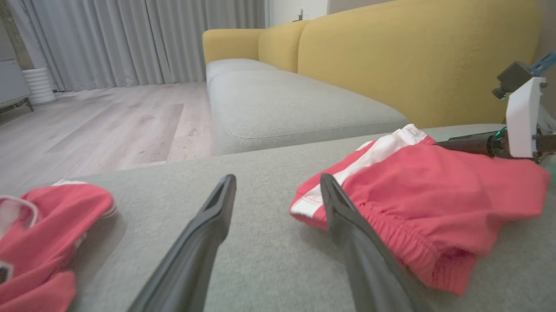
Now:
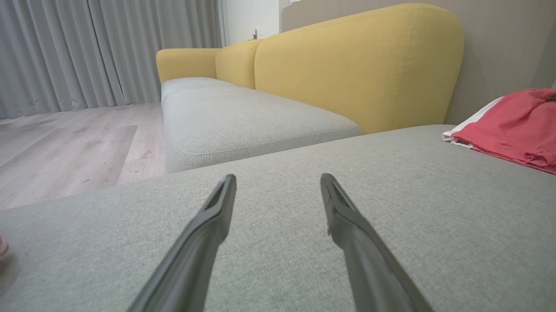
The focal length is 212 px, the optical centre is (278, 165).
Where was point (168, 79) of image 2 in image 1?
[213, 59]
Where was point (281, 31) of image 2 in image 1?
[329, 12]
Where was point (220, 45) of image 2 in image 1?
[263, 24]
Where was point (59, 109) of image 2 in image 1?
[115, 85]
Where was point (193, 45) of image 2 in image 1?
[237, 23]
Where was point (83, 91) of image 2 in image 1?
[136, 69]
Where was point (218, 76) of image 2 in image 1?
[260, 58]
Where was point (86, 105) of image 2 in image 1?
[138, 82]
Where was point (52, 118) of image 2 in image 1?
[110, 93]
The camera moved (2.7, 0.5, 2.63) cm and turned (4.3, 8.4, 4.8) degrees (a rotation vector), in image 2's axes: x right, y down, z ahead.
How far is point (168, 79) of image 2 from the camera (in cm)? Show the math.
In image 1: (213, 59)
Lens distortion: small
Without the rotation = (213, 59) rotated by (-4.3, -8.4, -4.8) degrees = (172, 80)
Shift in x = 172 - 168 = 4 px, too small to triangulate
Depth by eye: about 234.9 cm
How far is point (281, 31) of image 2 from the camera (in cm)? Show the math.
In image 1: (329, 12)
Lens distortion: small
Without the rotation = (329, 12) rotated by (-4.3, -8.4, -4.8) degrees = (284, 35)
Shift in y = 35 - 31 = 4 px, too small to triangulate
Depth by eye: about 163.4 cm
